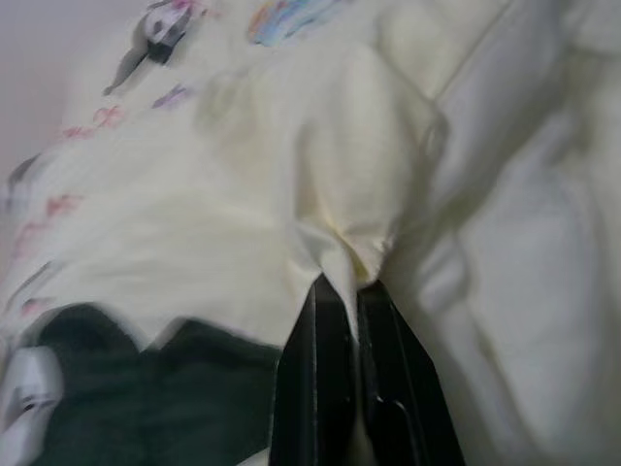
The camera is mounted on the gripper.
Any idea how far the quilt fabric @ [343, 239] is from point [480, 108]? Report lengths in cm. 5.3 centimetres
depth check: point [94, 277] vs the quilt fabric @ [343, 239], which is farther Point [94, 277] is the more distant one.
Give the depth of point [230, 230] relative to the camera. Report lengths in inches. Roughly 6.2 inches from the viewpoint.
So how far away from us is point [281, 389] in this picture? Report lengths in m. Looks like 0.072 metres.
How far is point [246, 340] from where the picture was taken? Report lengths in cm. 12.3 centimetres, roughly.
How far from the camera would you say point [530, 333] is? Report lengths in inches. That's 3.8 inches.
